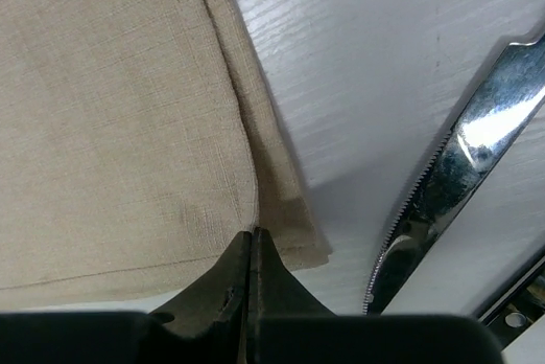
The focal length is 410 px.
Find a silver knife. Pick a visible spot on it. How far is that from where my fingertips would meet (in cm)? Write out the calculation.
Where the fingertips would meet: pixel (253, 240), depth ≈ 14.9 cm
Silver knife: pixel (529, 69), depth ≈ 11.3 cm
Ahead = object depth − fingertip depth = 11.3 − 14.9 = -3.6 cm
Right of the fingertips ≈ 7.8 cm
Down from the fingertips ≈ -5.2 cm
Straight-line distance = √(ahead² + right² + down²) = √((-3.6)² + 7.8² + (-5.2)²) = 10.0 cm
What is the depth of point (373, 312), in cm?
16.0
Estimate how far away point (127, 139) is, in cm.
16.1
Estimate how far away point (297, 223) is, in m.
0.156
